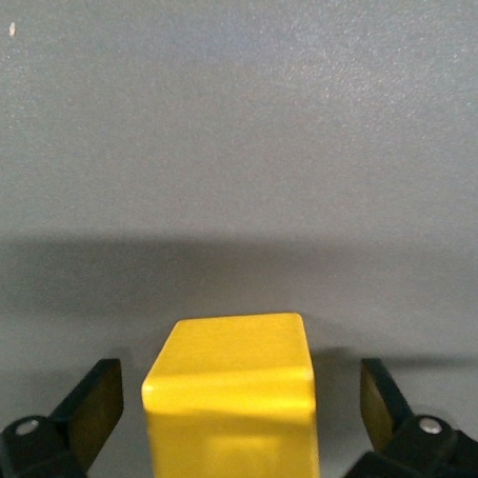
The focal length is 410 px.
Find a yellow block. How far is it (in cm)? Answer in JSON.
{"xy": [230, 387], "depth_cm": 11.0}
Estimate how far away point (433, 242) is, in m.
0.153
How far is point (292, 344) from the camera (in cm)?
12.8
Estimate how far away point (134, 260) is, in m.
0.154
